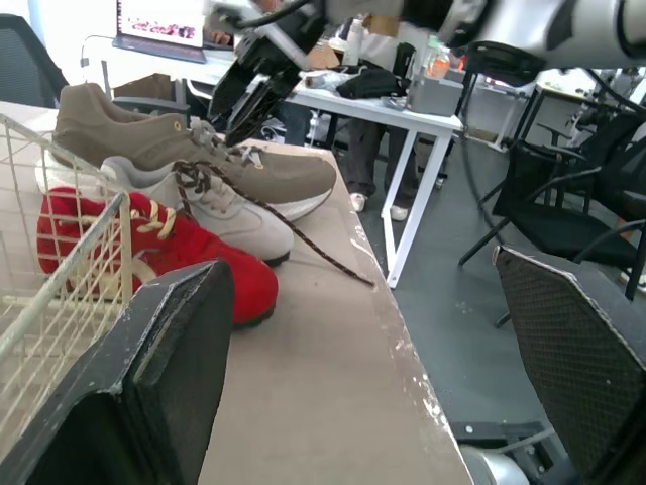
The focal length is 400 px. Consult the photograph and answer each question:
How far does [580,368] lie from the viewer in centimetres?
6.7

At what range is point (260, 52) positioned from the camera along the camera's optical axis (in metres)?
0.315

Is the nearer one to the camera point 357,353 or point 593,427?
point 593,427

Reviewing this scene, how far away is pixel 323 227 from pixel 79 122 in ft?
0.785

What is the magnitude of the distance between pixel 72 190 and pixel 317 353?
0.635 feet

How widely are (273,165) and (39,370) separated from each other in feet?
0.844

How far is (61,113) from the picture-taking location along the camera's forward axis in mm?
312

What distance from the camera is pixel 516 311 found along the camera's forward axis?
0.300ft

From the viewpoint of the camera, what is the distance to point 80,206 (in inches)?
9.60

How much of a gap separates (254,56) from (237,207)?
123 mm

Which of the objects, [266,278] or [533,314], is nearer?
[533,314]

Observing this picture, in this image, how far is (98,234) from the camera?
0.528 feet

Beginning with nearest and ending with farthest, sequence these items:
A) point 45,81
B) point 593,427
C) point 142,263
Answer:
point 593,427 < point 142,263 < point 45,81

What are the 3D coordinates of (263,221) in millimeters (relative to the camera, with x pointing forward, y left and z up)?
(342, 53, 15)

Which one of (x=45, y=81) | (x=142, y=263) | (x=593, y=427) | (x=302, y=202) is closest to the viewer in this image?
(x=593, y=427)

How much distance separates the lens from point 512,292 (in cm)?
9.3

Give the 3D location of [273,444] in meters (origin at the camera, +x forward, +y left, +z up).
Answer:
(0.207, 0.028, -0.107)

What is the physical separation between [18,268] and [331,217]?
0.944 ft

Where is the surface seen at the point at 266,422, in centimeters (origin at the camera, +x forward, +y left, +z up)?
(21.7, 3.2, -10.1)

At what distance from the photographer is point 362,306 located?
0.327 meters

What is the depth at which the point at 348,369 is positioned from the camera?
26.4cm

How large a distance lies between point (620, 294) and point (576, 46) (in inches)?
11.10
